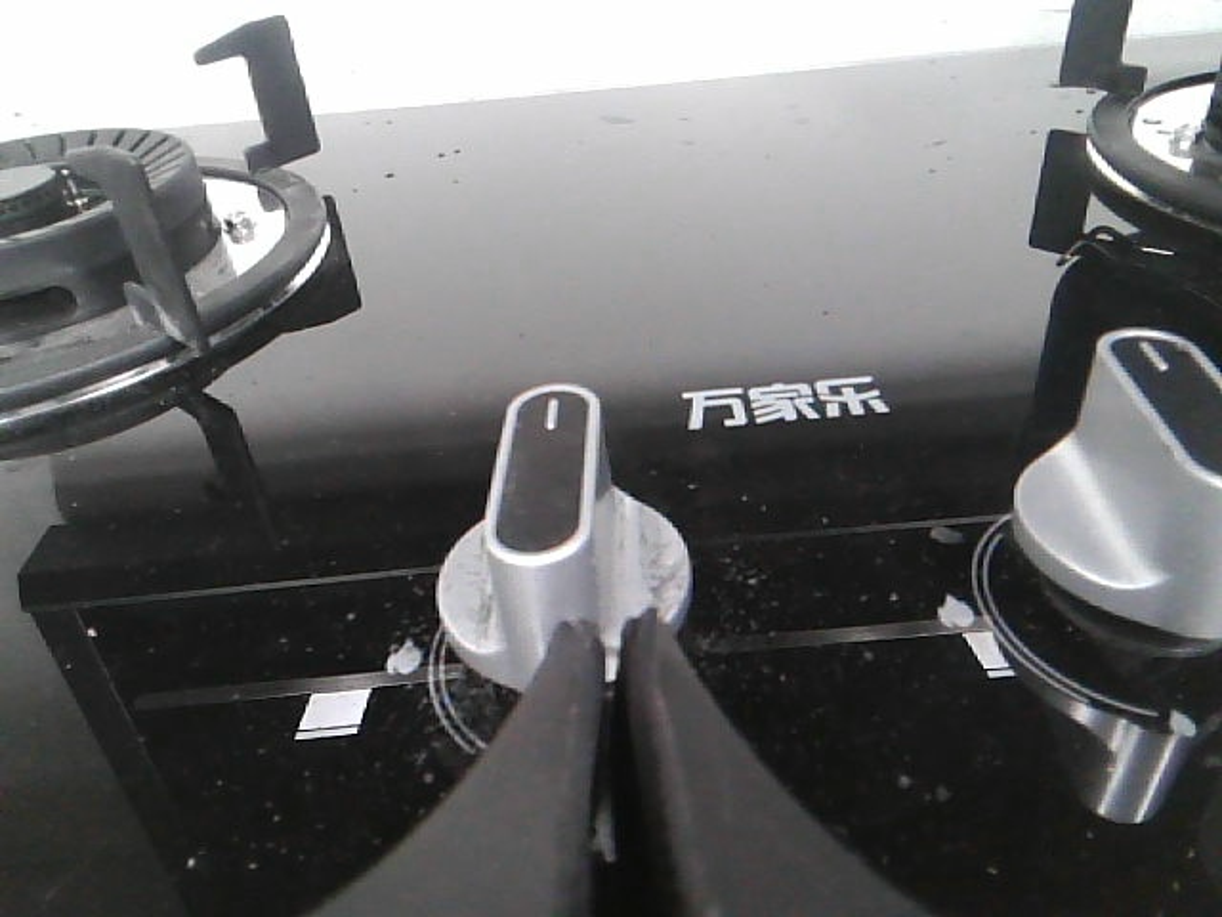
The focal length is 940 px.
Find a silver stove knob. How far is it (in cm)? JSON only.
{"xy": [1117, 507], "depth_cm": 16.7}
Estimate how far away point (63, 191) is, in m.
0.32
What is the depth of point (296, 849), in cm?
15.1
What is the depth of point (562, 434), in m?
0.16
